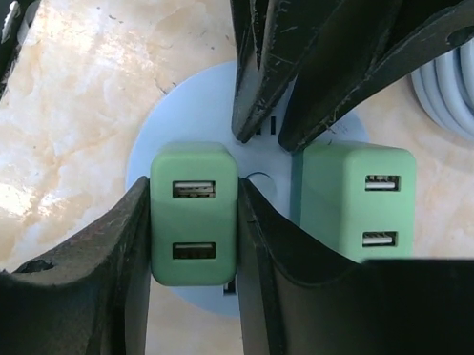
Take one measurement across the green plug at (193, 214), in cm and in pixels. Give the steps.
Actual size ~ 2.4 cm
Edges: (151, 214), (236, 214)
Apparent size = 236 - 151 = 85 px
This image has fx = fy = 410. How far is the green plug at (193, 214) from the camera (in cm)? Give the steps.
Distance from the camera = focal length * actual size / apparent size = 410 * 2.4 / 85 = 11.6 cm
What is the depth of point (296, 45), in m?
0.106
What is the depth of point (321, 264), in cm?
7.4
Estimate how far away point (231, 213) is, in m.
0.120
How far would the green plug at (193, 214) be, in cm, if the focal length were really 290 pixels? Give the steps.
Distance from the camera = focal length * actual size / apparent size = 290 * 2.4 / 85 = 8.2 cm
